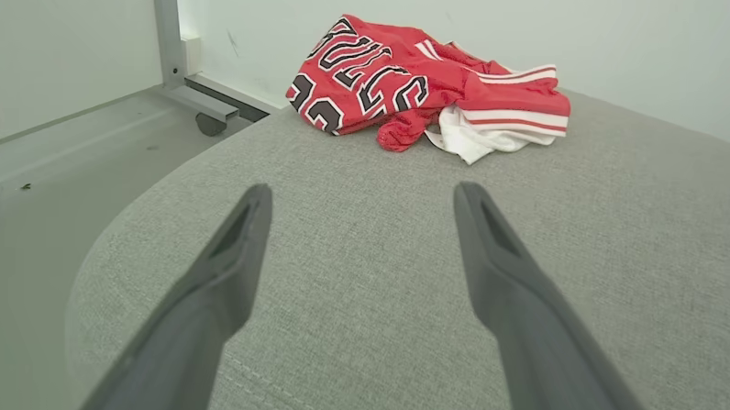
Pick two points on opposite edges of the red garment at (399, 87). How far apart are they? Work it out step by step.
Real size ~ 23.4 cm
Edge pixels: (305, 62), (564, 133)
Apparent size = sqrt((564 - 305)**2 + (133 - 62)**2) = 269 px
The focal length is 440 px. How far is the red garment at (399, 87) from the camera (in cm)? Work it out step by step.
Depth = focal length * real size / apparent size = 440 * 23.4 / 269 = 38.3 cm
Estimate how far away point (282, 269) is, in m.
0.256
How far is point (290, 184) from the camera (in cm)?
31.3
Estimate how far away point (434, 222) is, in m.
0.287
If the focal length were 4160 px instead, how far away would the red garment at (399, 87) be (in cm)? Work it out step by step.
Depth = focal length * real size / apparent size = 4160 * 23.4 / 269 = 361.9 cm
